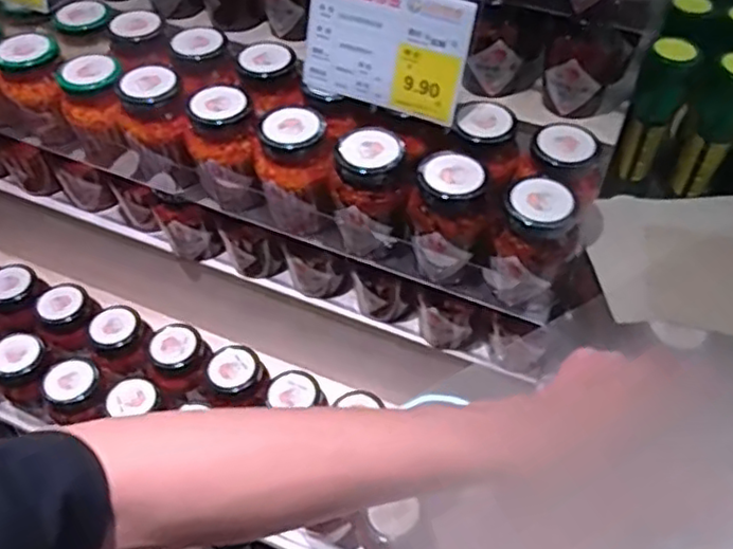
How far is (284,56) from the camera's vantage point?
0.666 meters

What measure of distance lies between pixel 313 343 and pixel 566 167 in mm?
428

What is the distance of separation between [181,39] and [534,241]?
1.336 ft

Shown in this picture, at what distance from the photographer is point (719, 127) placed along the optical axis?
25.85 inches

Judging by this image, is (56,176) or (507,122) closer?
(507,122)

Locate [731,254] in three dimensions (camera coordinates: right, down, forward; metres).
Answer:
(0.344, -0.019, 0.628)

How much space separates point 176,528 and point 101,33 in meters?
0.573

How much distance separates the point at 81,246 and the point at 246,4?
0.390 meters

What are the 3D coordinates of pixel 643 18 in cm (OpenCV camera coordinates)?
(28.7, -26.5, 69.7)

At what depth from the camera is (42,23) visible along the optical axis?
762mm

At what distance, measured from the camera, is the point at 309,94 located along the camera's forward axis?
0.631 metres

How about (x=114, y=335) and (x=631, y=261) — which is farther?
(x=114, y=335)

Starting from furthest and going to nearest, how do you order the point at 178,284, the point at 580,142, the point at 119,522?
the point at 178,284
the point at 580,142
the point at 119,522

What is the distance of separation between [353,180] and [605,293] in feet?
0.804

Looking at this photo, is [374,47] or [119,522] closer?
[119,522]

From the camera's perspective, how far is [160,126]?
653 millimetres

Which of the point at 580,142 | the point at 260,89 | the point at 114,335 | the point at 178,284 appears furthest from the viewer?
the point at 178,284

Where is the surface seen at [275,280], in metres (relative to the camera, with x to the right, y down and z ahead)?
(-0.099, 0.007, 0.770)

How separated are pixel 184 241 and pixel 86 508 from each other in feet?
1.587

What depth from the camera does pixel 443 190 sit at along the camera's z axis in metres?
0.548

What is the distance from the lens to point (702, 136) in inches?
26.26

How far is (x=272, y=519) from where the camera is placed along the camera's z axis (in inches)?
13.83

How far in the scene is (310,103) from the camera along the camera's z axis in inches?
25.06
